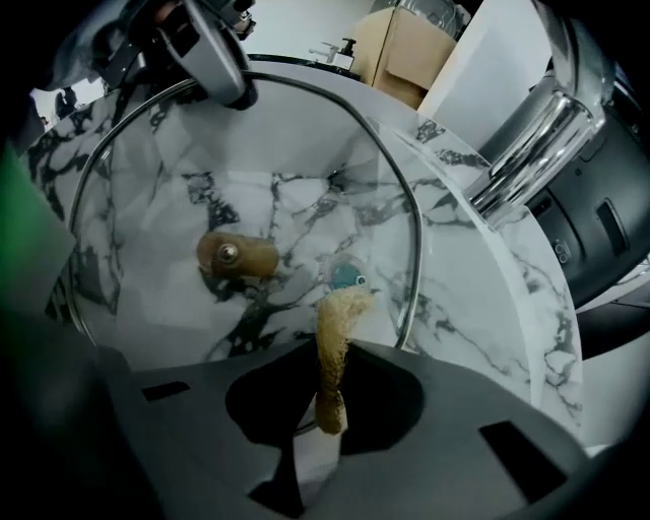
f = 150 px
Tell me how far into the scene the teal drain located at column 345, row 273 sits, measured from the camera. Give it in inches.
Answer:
It's 7.3 inches away.
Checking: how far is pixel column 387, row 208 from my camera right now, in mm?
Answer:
It's 171 millimeters away.
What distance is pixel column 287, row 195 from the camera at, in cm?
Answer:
About 21.9 centimeters.
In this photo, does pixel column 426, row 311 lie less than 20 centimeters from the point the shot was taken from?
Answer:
yes
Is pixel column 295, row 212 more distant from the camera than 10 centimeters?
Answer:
yes
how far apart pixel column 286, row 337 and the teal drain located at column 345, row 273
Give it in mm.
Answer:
My estimate is 99 millimeters.
